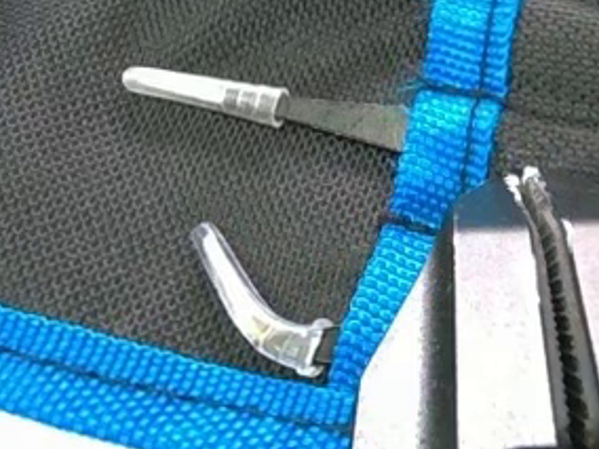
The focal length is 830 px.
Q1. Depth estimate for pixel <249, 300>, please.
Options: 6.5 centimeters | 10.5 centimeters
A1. 10.5 centimeters

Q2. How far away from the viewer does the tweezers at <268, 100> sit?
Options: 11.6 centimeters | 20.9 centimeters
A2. 11.6 centimeters

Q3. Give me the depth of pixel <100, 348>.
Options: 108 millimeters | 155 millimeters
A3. 108 millimeters

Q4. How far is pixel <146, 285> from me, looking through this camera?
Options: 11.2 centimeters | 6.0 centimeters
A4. 11.2 centimeters

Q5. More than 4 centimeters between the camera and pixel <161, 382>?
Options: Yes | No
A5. Yes

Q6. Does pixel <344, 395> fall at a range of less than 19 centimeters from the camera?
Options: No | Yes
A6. Yes

